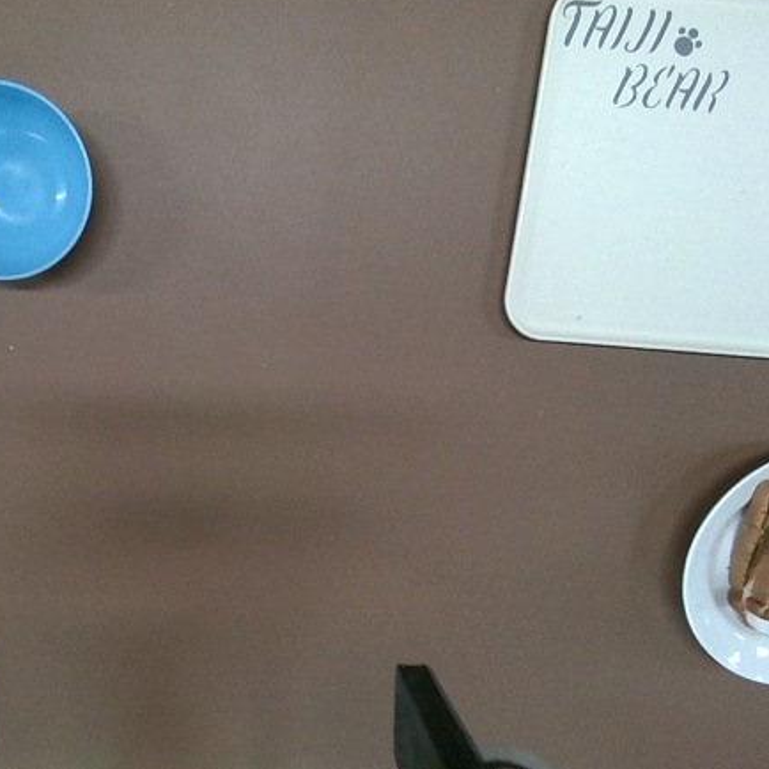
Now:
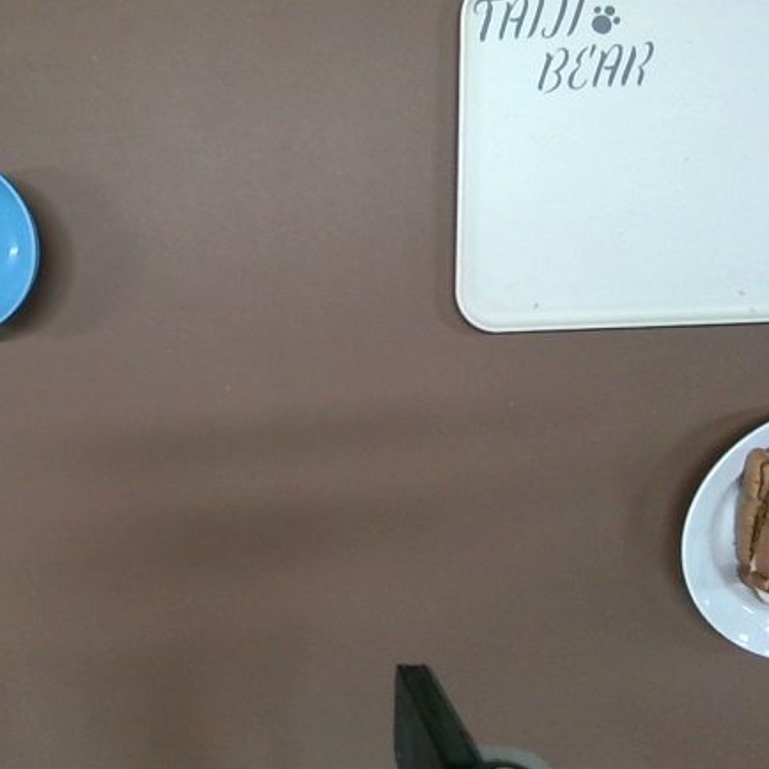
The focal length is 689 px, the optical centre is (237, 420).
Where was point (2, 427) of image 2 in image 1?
[23, 380]
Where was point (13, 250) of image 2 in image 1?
[60, 196]
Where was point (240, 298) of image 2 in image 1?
[289, 275]
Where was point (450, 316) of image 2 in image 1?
[495, 318]
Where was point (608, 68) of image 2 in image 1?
[683, 91]
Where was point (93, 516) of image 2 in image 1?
[107, 481]
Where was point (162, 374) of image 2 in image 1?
[198, 343]
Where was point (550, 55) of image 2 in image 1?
[629, 70]
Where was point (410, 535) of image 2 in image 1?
[425, 532]
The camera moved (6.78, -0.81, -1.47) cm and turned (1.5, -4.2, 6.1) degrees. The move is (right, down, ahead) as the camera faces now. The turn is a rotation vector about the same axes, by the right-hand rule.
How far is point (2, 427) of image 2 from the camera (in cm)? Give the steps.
In image 1: (23, 380)
Lens distortion: small
Corrected for the turn = (23, 380) rotated by (-1.5, 4.2, -6.1) degrees = (75, 418)
Shift in x = 75 - 2 = 73 px
Pixels from centre = 75 - 237 = -162 px
Depth = (focal length * move right - pixels from centre * move ahead) / shift = (689 * 6.78 - (-162) * (-1.47)) / 73 = (4671.42 - 238.14) / 73 = 4433.28 / 73 = 60.7 cm
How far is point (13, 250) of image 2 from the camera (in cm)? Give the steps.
In image 1: (60, 196)
Lens distortion: small
Corrected for the turn = (60, 196) rotated by (-1.5, 4.2, -6.1) degrees = (93, 236)
Shift in x = 93 - 13 = 80 px
Pixels from centre = 93 - 237 = -144 px
Depth = (focal length * move right - pixels from centre * move ahead) / shift = (689 * 6.78 - (-144) * (-1.47)) / 80 = (4671.42 - 211.68) / 80 = 4459.74 / 80 = 55.7 cm
